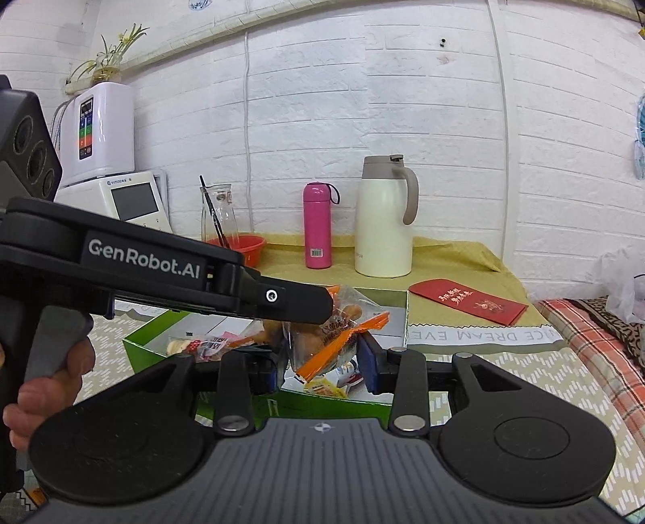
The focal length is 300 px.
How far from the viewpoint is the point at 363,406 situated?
0.190 m

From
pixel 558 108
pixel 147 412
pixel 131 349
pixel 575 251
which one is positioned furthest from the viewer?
pixel 575 251

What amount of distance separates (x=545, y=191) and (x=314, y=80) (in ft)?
2.168

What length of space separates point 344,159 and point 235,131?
313mm

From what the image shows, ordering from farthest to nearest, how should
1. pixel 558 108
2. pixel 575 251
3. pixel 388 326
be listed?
pixel 575 251 > pixel 558 108 > pixel 388 326

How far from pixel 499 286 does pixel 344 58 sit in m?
0.647

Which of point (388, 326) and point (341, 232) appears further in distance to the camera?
point (341, 232)

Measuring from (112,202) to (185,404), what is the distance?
79.6 centimetres

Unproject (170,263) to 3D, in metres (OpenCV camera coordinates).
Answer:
(-0.040, 0.000, 0.072)

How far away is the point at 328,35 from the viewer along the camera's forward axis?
61.7 cm

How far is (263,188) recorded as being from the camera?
77.4 centimetres

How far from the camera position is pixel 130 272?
65 mm

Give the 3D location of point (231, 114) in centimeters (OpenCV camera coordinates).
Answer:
(-25.6, -40.8, 73.2)

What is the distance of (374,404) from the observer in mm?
188

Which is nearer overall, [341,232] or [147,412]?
[147,412]

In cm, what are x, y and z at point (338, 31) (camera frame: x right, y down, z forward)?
(3.7, -59.6, 60.8)

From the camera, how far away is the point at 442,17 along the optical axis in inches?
21.12

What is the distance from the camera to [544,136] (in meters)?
0.567

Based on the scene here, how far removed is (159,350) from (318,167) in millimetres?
570

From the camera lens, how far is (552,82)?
20.12 inches

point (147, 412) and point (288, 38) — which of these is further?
point (288, 38)

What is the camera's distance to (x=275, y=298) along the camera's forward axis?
0.101m

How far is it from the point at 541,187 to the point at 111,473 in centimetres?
85.9
